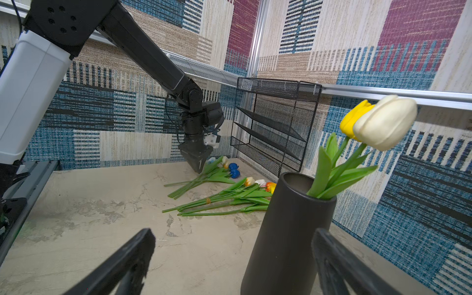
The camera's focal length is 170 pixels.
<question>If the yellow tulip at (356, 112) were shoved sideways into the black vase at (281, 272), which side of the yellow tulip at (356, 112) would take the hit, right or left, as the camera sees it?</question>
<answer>left</answer>
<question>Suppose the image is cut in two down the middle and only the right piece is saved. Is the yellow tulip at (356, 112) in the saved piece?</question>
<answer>yes</answer>
